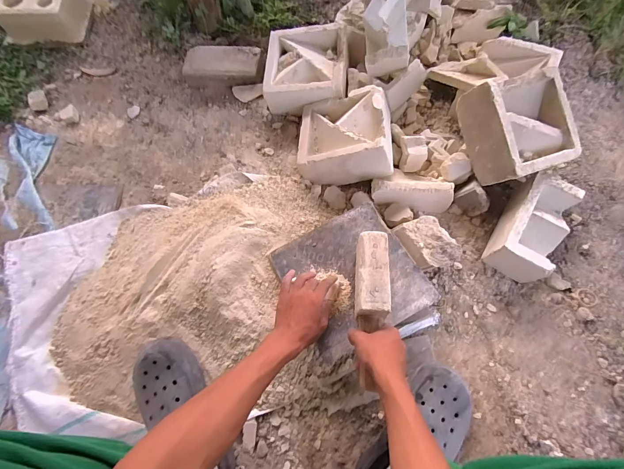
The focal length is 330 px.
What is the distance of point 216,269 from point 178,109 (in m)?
0.525

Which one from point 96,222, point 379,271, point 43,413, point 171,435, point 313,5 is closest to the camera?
point 171,435

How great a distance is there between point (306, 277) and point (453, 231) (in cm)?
38.9

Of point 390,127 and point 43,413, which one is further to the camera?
point 390,127

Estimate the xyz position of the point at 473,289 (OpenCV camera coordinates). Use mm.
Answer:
(344, 117, 691)

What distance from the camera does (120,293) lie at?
0.664 meters

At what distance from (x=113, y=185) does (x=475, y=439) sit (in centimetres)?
96.1

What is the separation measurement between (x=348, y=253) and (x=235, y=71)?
587mm

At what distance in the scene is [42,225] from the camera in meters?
0.760

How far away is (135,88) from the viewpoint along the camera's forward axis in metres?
0.949

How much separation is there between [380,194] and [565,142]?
0.392m

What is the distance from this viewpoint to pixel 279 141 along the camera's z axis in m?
0.847

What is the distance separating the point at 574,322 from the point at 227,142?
0.873 m

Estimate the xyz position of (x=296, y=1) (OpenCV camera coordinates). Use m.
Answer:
(-0.048, -0.726, 1.015)

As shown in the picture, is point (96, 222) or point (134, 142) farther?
point (134, 142)

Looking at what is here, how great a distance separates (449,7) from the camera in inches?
34.88

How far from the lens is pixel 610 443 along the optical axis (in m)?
0.569

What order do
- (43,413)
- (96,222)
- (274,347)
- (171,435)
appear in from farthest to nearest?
1. (96,222)
2. (43,413)
3. (274,347)
4. (171,435)

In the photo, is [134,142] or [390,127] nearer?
[390,127]

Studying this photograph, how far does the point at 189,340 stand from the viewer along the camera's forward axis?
2.038ft

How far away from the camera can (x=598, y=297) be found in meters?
0.654

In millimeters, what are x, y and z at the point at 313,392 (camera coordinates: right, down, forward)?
(4, 297, 613)

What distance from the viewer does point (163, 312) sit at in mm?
627
